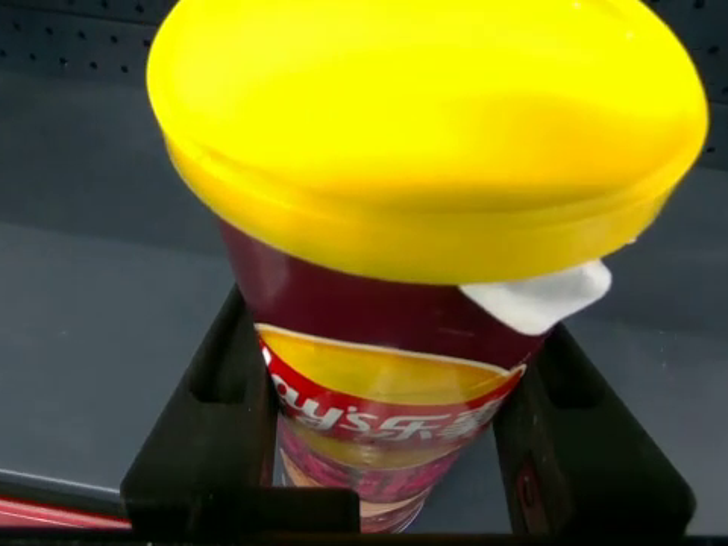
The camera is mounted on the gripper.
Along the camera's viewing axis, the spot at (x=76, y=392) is 23.9 cm out.
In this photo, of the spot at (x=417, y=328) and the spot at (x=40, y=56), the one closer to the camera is the spot at (x=417, y=328).
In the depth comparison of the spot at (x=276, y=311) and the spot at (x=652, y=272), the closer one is the spot at (x=276, y=311).
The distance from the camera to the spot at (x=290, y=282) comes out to 6.1 cm.
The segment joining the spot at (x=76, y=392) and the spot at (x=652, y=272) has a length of 34.3 cm.
